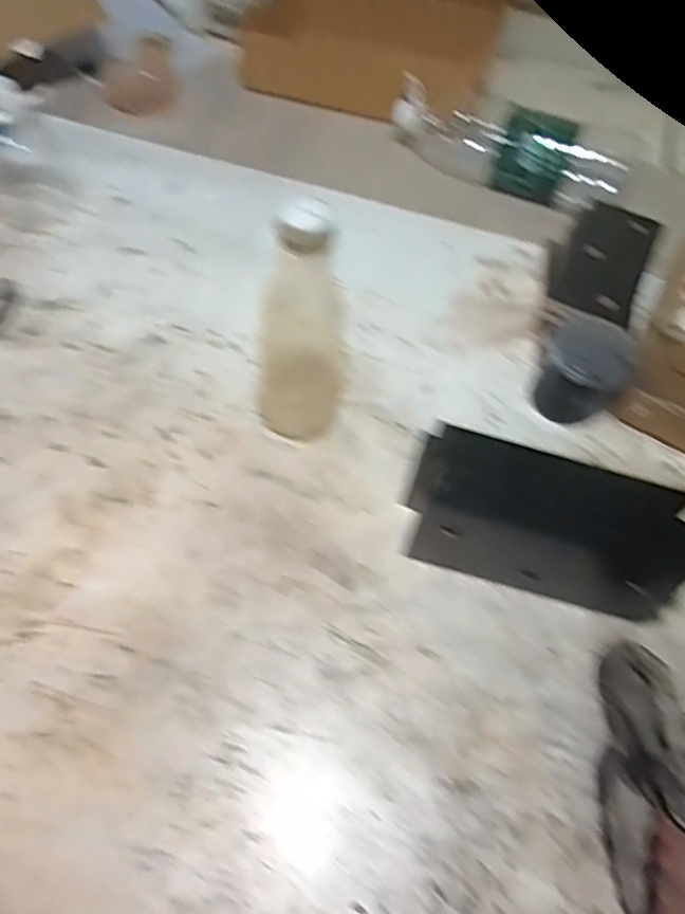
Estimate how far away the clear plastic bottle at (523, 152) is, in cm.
85.7
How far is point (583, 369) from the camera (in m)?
0.586
